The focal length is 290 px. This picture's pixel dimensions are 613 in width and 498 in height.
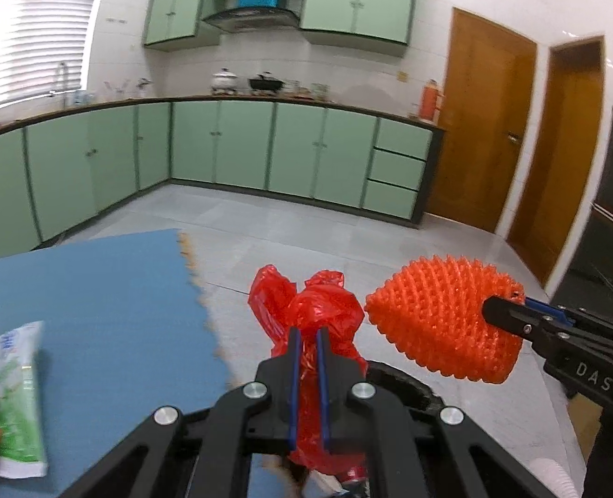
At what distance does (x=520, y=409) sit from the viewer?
68.9cm

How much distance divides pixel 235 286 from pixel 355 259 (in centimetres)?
65.2

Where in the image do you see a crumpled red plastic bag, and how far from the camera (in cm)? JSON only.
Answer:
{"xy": [307, 311], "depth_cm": 12.0}

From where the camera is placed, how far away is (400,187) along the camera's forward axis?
191.8 cm

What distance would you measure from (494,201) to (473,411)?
2209 mm

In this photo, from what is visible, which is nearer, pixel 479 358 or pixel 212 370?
pixel 479 358

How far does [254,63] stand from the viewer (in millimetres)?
2208

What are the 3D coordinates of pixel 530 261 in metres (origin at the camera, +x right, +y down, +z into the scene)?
(1.833, 0.066, 1.816)

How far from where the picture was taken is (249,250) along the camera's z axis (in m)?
1.438

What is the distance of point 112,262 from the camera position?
331mm

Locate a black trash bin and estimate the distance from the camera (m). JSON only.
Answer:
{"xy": [404, 383], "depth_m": 0.467}

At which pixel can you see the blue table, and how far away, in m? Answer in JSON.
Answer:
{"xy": [111, 297], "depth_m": 0.271}

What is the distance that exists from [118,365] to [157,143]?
7.545ft

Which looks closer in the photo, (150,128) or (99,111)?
(99,111)

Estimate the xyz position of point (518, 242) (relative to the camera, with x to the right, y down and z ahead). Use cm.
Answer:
(193.0, -9.7, 209.2)

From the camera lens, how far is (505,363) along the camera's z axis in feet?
0.427

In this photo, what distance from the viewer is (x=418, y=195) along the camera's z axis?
1913 millimetres

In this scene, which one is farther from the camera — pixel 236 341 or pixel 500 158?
pixel 500 158

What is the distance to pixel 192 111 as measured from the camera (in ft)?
6.534

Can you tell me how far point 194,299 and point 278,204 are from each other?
1.823 m
